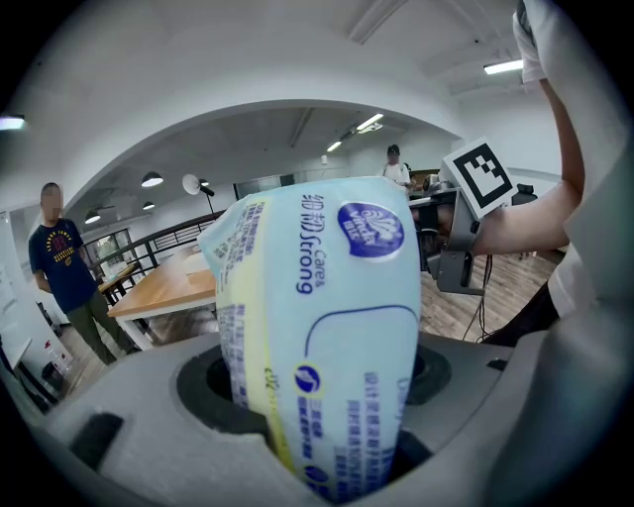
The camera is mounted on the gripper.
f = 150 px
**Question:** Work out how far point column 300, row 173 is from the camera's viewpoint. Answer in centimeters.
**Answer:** The depth is 673.7 cm.

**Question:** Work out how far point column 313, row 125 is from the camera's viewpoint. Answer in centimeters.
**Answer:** The depth is 439.5 cm.

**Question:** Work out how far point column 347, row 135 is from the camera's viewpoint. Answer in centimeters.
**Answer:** The depth is 418.4 cm.

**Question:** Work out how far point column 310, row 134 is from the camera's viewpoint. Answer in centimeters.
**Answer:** The depth is 507.5 cm.

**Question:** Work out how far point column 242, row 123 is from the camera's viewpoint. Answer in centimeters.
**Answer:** The depth is 345.0 cm.

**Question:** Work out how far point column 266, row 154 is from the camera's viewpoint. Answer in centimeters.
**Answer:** The depth is 582.0 cm.

